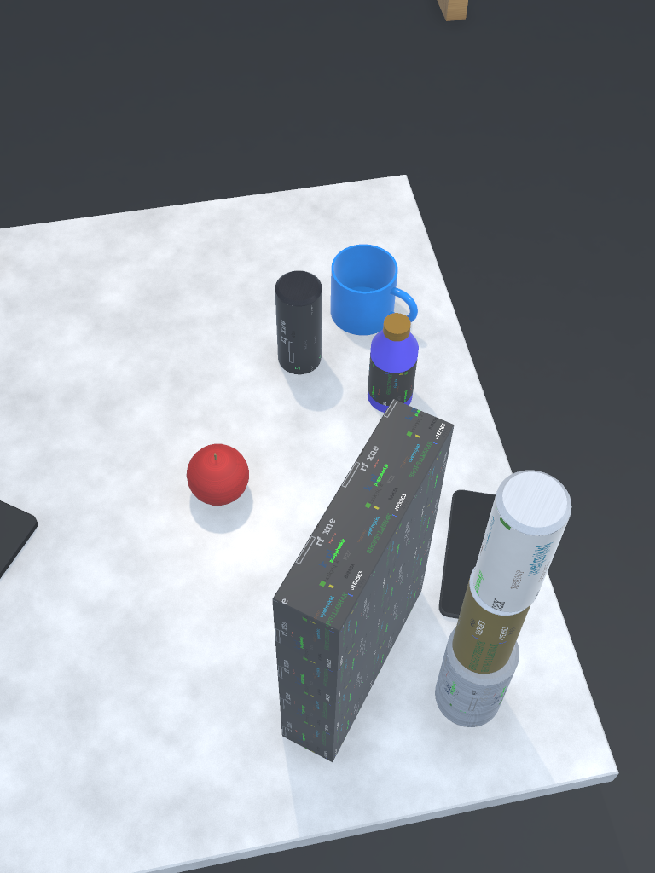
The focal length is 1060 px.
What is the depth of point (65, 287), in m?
1.360
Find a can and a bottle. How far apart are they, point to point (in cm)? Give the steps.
Can: at (520, 540), depth ≈ 73.6 cm
Bottle: at (392, 363), depth ≈ 117.8 cm
Offset in the image plane ≈ 16.5 cm
Depth offset = 117.8 − 73.6 = 44.2 cm
Straight-line distance = √(offset in the image plane² + depth offset²) = √(16.5² + 44.2²) = 47.2 cm
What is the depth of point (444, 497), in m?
1.191
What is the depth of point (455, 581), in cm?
112.4
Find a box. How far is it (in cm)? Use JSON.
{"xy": [358, 578], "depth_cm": 78.7}
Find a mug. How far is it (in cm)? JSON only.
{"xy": [365, 276], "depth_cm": 134.5}
